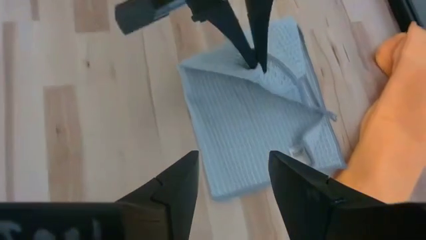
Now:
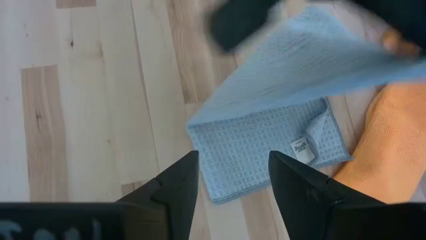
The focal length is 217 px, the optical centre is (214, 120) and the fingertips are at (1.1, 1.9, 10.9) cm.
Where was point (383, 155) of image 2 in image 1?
[377, 163]
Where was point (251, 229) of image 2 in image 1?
[251, 227]
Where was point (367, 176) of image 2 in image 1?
[363, 182]
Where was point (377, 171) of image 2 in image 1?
[372, 177]
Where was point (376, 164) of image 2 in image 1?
[371, 171]
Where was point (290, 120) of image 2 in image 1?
[288, 127]
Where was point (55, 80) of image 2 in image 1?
[73, 97]
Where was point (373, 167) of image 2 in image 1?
[369, 174]
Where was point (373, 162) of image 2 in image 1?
[368, 169]
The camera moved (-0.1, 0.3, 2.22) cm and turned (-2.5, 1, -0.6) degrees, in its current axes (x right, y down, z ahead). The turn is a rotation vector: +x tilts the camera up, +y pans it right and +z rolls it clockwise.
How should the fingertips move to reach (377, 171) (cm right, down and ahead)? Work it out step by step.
Match in image 1: (372, 177)
Lens distortion: small
Corrected for the turn = (372, 177) rotated by (2.5, -1, 0.6) degrees = (364, 168)
Disparity in x = 364 - 377 = -13 px
Pixels from centre = 364 - 214 = 150 px
Depth = (focal length * move right - pixels from centre * move ahead) / disparity = (217 * (-0.1) - 150 * 2.22) / (-13) = (-21.7 - 333) / (-13) = -354.7 / (-13) = 27.3 cm
Right of the camera ≈ 20.8 cm
Down from the camera ≈ 6.4 cm
Offset = (right, down, depth) - fingertips = (20.8, 6.4, 27.3) - (1.1, 1.9, 10.9) = (19.7, 4.5, 16.4) cm
If I closed now, would that point be between the fingertips? no
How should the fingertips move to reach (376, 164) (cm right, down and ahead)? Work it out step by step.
Match in image 1: (371, 171)
Lens distortion: small
Corrected for the turn = (371, 171) rotated by (2.5, -1, 0.6) degrees = (363, 162)
Disparity in x = 363 - 376 = -13 px
Pixels from centre = 363 - 214 = 149 px
Depth = (focal length * move right - pixels from centre * move ahead) / disparity = (217 * (-0.1) - 149 * 2.22) / (-13) = (-21.7 - 330.78) / (-13) = -352.48 / (-13) = 27.1 cm
Right of the camera ≈ 20.5 cm
Down from the camera ≈ 5.5 cm
Offset = (right, down, depth) - fingertips = (20.5, 5.5, 27.1) - (1.1, 1.9, 10.9) = (19.4, 3.6, 16.2) cm
If I closed now, would that point be between the fingertips? no
